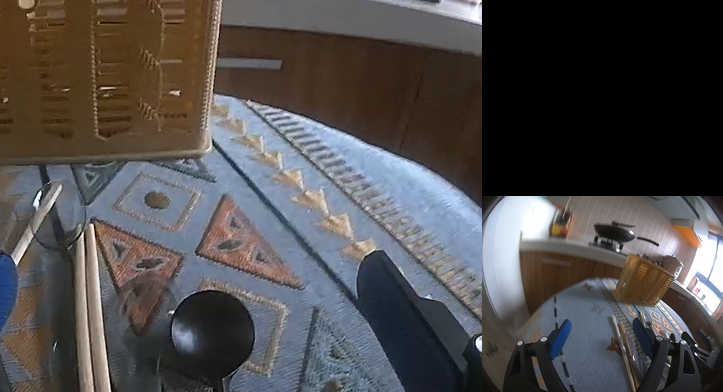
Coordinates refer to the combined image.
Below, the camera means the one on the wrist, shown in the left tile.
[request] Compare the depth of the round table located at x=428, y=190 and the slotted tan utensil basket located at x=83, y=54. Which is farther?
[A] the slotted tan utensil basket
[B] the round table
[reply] [B] the round table
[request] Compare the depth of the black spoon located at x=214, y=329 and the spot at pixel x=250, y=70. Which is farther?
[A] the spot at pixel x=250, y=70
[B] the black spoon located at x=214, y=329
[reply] [A] the spot at pixel x=250, y=70
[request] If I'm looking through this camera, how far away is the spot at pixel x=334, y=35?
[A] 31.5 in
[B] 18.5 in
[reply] [B] 18.5 in
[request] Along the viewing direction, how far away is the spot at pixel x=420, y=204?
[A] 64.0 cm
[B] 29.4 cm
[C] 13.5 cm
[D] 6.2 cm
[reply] [B] 29.4 cm
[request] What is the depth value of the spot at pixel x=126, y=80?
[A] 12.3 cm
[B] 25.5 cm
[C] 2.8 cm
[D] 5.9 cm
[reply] [B] 25.5 cm
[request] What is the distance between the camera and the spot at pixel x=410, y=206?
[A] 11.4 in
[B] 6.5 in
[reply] [A] 11.4 in
